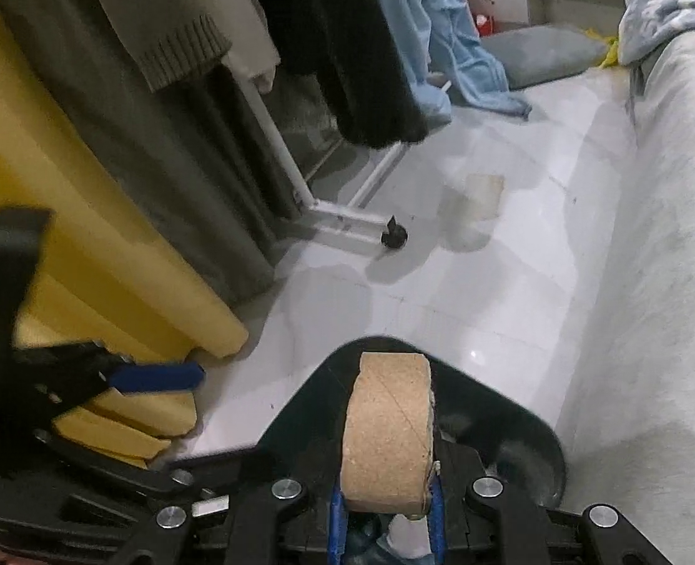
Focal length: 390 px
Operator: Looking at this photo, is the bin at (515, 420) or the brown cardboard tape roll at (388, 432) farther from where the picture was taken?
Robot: The bin.
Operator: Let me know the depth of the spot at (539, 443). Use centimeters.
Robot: Approximately 24 cm.
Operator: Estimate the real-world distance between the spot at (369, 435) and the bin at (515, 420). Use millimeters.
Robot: Approximately 218 mm.
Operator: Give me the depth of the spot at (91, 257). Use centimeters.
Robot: Approximately 45 cm.
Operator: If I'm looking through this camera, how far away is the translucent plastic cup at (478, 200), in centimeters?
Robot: Approximately 75 cm.
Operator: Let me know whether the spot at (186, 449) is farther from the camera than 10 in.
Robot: Yes.
